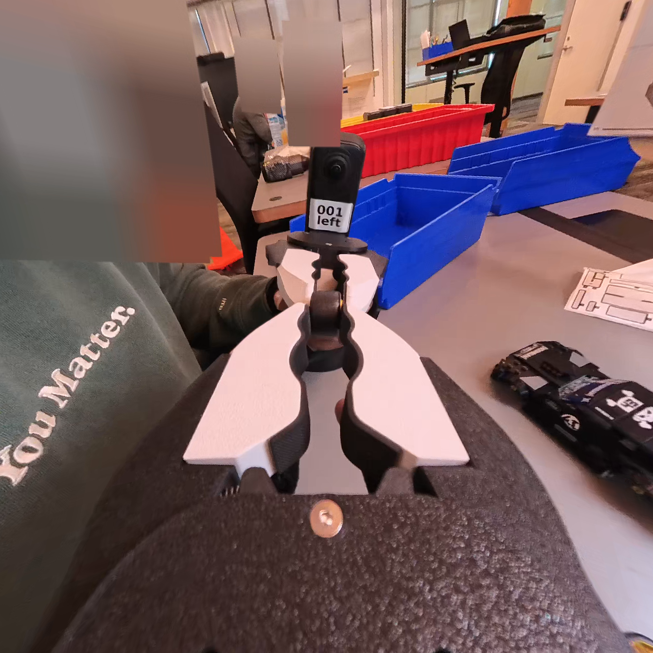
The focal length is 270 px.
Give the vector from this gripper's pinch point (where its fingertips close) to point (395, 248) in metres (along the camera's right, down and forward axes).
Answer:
(0.082, -0.085, 0.182)

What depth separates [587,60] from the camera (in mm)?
3635

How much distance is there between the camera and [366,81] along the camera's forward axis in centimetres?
115.4

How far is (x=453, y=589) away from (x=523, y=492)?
2.7 cm

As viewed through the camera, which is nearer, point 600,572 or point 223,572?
point 223,572

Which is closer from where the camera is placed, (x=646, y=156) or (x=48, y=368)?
(x=48, y=368)

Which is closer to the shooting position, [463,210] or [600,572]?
[600,572]

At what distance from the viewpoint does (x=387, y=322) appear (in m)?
0.377

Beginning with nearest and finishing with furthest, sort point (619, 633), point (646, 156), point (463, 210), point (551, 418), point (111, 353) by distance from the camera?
point (619, 633) < point (111, 353) < point (551, 418) < point (646, 156) < point (463, 210)

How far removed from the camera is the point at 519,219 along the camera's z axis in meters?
0.540

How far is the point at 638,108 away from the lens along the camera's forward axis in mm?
274

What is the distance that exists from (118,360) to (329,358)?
198 millimetres

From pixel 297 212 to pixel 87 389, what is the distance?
62.5 centimetres

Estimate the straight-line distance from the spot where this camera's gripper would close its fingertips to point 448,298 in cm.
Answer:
30.7

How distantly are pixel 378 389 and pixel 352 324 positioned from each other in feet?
0.122

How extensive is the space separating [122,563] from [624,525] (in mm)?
283

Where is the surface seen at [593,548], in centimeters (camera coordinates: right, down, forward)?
(17.1, 14.3, 17.6)

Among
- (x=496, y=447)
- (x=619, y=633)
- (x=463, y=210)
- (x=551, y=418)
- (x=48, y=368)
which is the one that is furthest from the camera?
(x=463, y=210)

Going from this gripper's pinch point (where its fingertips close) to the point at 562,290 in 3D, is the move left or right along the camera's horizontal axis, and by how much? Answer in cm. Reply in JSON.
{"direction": "right", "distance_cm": 31.4}

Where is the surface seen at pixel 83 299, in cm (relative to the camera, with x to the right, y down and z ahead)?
(-17.3, -1.9, 19.5)

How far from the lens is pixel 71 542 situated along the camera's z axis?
136 mm

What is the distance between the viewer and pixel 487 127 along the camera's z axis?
3138mm

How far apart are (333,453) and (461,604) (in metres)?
0.225

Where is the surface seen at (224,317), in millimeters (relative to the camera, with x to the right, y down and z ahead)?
(-118, -11, 319)

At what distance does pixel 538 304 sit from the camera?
13.93 inches

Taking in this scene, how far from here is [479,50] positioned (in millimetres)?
2435

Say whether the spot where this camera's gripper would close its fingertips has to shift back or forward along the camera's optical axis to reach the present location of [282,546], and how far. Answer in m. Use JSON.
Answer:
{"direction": "back", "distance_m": 0.098}
